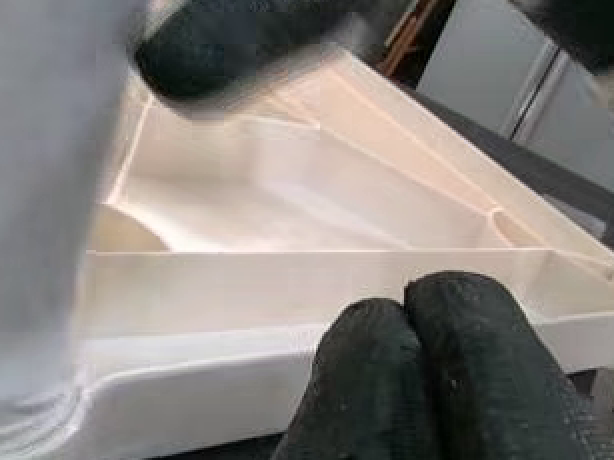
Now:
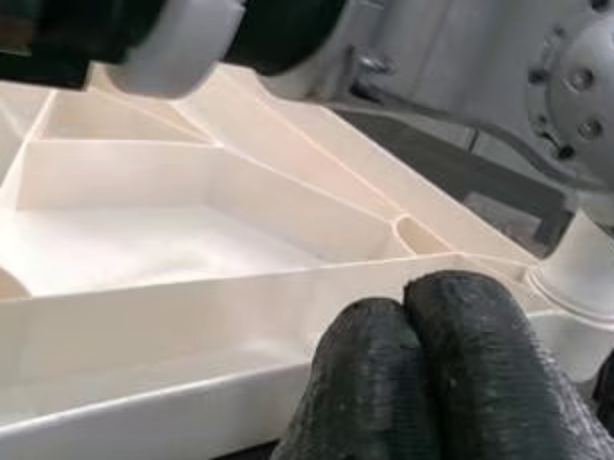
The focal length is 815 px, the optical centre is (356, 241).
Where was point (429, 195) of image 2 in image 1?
[517, 191]
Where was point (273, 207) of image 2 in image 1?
[369, 191]
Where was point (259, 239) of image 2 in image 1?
[353, 221]
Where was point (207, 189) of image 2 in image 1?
[306, 169]
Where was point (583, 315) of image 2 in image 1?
out of view
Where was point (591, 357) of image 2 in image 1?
out of view
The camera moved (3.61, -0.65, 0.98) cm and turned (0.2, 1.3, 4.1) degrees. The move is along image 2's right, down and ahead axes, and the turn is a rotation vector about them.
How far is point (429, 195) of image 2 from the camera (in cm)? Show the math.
In image 1: (517, 191)
Lens distortion: small
Corrected for the turn = (517, 191) rotated by (-0.2, -1.3, -4.1) degrees = (494, 183)
Shift in x = 494 − 429 = 65 px
Pixels from centre = 494 − 356 = 138 px
Depth = (focal length × move right − pixels from centre × move ahead) / shift = (815 × 3.61 − 138 × 0.98) / 65 = (2942.15 − 135.24) / 65 = 2806.91 / 65 = 43.2 cm
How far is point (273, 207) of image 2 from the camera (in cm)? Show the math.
In image 1: (369, 191)
Lens distortion: small
Corrected for the turn = (369, 191) rotated by (-0.2, -1.3, -4.1) degrees = (347, 194)
Shift in x = 347 − 273 = 74 px
Pixels from centre = 347 − 356 = -9 px
Depth = (focal length × move right − pixels from centre × move ahead) / shift = (815 × 3.61 − (-9) × 0.98) / 74 = (2942.15 − (-8.82)) / 74 = 2950.97 / 74 = 39.9 cm
